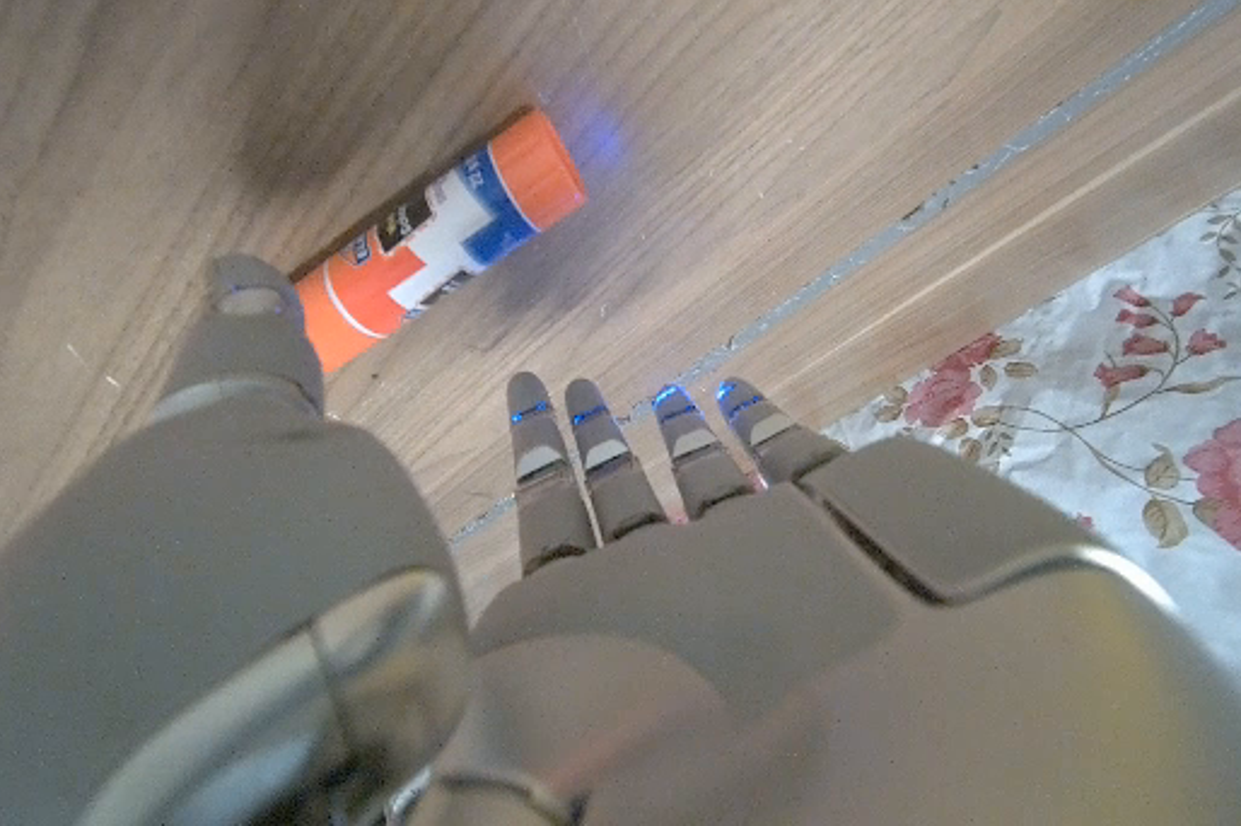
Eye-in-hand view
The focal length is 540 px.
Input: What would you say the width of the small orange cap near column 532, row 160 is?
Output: around 2.0 cm
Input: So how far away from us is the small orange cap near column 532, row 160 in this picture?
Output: around 14.9 cm
